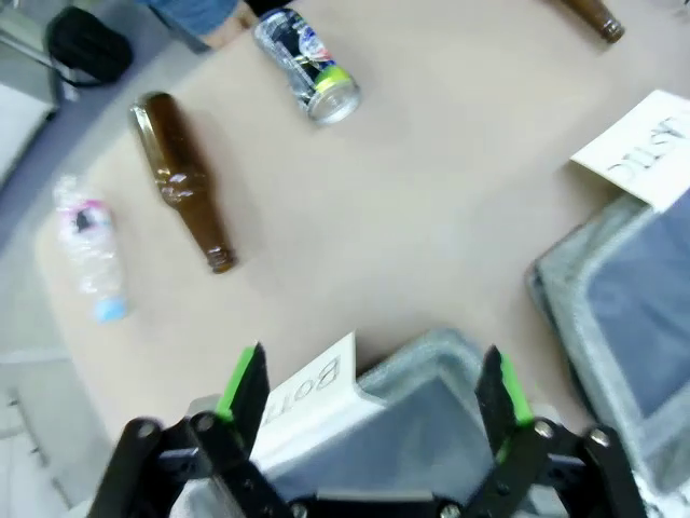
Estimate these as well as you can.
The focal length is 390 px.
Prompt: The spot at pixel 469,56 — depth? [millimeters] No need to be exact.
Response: About 312 mm.

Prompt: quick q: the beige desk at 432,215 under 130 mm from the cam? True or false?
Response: False.

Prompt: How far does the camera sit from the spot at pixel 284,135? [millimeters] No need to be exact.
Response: I'd estimate 348 mm.

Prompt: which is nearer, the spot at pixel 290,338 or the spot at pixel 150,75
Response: That's the spot at pixel 290,338.

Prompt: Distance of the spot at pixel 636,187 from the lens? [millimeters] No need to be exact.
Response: The camera is 205 mm from the spot at pixel 636,187.

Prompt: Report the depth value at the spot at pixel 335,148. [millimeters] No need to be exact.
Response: I'd estimate 337 mm.

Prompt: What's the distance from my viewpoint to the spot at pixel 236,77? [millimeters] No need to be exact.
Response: I'd say 361 mm.

